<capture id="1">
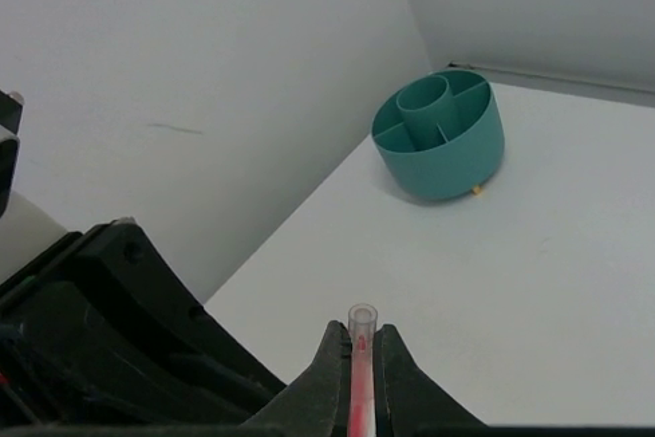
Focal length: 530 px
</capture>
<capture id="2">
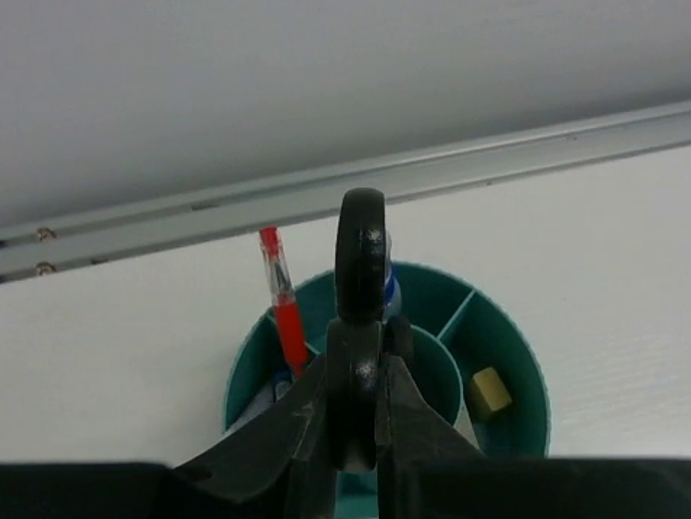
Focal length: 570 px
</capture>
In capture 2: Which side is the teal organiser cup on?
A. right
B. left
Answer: A. right
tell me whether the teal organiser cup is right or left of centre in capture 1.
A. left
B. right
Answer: B. right
